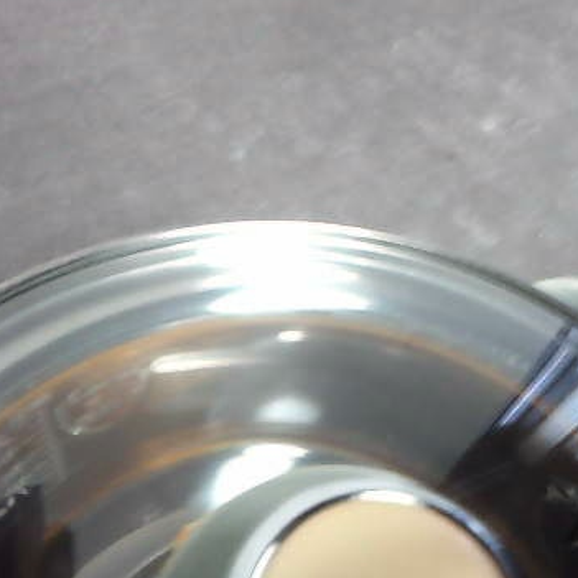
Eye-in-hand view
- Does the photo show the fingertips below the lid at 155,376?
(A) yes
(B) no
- (A) yes
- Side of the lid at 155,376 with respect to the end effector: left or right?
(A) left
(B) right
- (A) left
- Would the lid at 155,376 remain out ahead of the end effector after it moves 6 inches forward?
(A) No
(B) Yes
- (A) No
